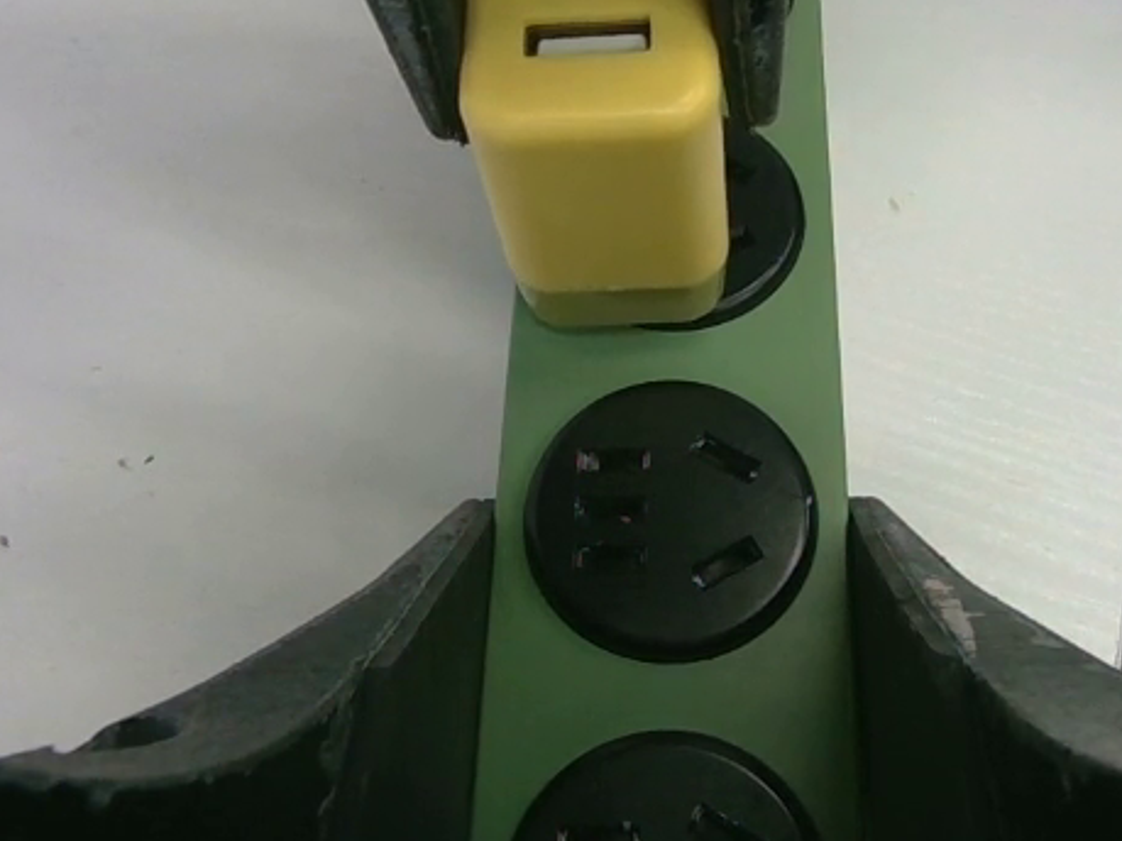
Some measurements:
Operator: If image x increased to the left instead, would the x of the yellow plug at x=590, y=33 minus the x of the green power strip be positive or negative?
Robot: positive
Operator: Which of the green power strip or the yellow plug could be slid right, as the camera sees it, without getting any closer to the other?
Robot: the green power strip
Operator: Plotting raw top-origin pixel (x, y) centers on a standard y-up chart, which point sits nearer the chart's bottom, the green power strip or the yellow plug?
Robot: the yellow plug
Operator: If you cropped rows off the bottom of the photo one at a time, which of the yellow plug or the green power strip would disappear first?
Robot: the green power strip
